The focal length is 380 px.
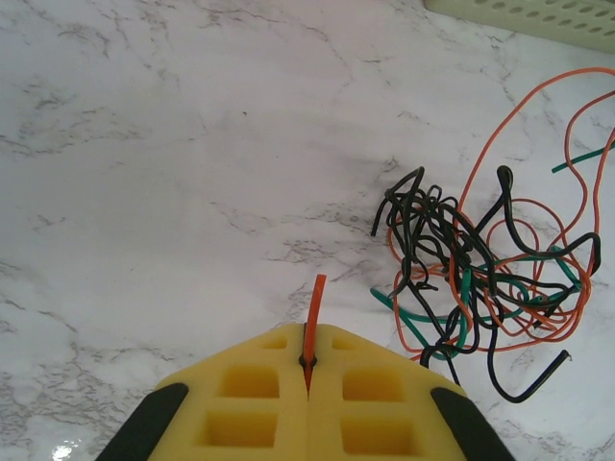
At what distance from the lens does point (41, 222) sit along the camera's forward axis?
18.6 centimetres

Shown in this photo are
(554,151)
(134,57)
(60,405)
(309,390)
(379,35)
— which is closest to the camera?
(309,390)

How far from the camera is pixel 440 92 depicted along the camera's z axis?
0.261 m

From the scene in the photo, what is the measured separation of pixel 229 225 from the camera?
212 millimetres

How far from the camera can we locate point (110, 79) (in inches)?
7.92

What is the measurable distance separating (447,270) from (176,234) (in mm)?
167

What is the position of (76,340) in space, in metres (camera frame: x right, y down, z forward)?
(-0.115, 0.055, 0.186)

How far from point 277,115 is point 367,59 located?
76 mm

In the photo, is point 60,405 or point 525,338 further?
point 525,338

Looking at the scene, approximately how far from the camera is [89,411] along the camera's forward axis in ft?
0.605

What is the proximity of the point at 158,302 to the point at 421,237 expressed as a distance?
0.158 m

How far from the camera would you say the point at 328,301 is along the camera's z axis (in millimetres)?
224

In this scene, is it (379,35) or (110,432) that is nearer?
(110,432)

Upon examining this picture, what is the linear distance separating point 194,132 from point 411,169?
0.456ft

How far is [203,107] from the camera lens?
0.214 metres

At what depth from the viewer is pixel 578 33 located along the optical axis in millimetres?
281

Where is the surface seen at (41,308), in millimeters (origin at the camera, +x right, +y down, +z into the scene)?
(-130, 39, 183)

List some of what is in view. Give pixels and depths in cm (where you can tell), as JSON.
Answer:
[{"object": "knot", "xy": [480, 279], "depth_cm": 20.5}, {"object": "orange cable", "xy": [314, 307]}]
